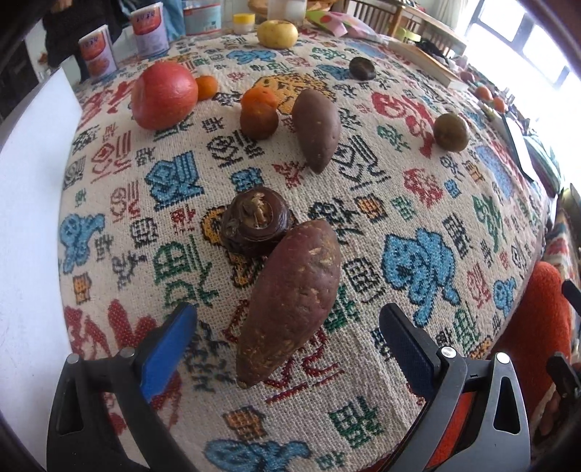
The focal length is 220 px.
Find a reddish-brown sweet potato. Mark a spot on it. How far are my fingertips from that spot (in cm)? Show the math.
Where the fingertips would meet: pixel (287, 298), depth: about 13.1 cm
Reddish-brown sweet potato: pixel (297, 284), depth: about 9.3 cm
Forward = object depth - fingertip depth = 9.3 - 13.1 = -3.8 cm
Right of the fingertips: about 0.4 cm
Down from the fingertips: about -1.6 cm
Straight-line distance = sqrt(forward^2 + right^2 + down^2) = sqrt((-3.8)^2 + 0.4^2 + (-1.6)^2) = 4.1 cm
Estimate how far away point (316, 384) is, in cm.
10.8
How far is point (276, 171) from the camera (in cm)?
15.8
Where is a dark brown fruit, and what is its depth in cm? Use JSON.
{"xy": [450, 128], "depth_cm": 17.6}
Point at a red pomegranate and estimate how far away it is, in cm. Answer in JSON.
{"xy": [164, 94], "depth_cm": 13.0}
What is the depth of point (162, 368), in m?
0.066
